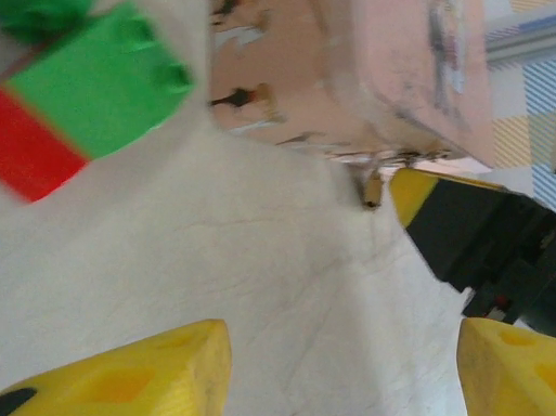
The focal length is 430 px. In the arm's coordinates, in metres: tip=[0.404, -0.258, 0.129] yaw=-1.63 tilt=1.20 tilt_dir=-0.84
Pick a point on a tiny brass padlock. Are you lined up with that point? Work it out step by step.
Tiny brass padlock: pixel (371, 191)
Spot straight below the gripper: (67, 327)
Gap right in the image: about 0.197 m
Gap up in the image: about 0.088 m
Image right, in the arm's axes = (cos(yaw), sin(yaw)) = (cos(-1.63), sin(-1.63)) = (-0.059, -0.998)
Image up, in the arm's axes = (-sin(yaw), cos(yaw)) = (0.998, -0.059)
Move = gap right * image right + gap up * image up = 0.197 * (-0.059, -0.998) + 0.088 * (0.998, -0.059) = (0.076, -0.202) m
Goal = tip + move = (0.404, -0.258) + (0.076, -0.202) = (0.480, -0.460) m
Length of the move = sqrt(0.076^2 + (-0.202)^2) = 0.216 m
Lined up (within 0.02 m)? 0.216 >= 0.02, so no
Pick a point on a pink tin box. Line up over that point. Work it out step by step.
Pink tin box: pixel (399, 38)
Spot straight below the gripper: (67, 327)
Gap right in the image: about 0.080 m
Gap up in the image: about 0.127 m
Image right, in the arm's axes = (cos(yaw), sin(yaw)) = (cos(-1.63), sin(-1.63)) = (-0.059, -0.998)
Image up, in the arm's axes = (-sin(yaw), cos(yaw)) = (0.998, -0.059)
Move = gap right * image right + gap up * image up = 0.080 * (-0.059, -0.998) + 0.127 * (0.998, -0.059) = (0.122, -0.087) m
Goal = tip + move = (0.404, -0.258) + (0.122, -0.087) = (0.526, -0.345) m
Length of the move = sqrt(0.122^2 + (-0.087)^2) = 0.150 m
Lined up before moving (within 0.02 m)? 0.150 >= 0.02, so no
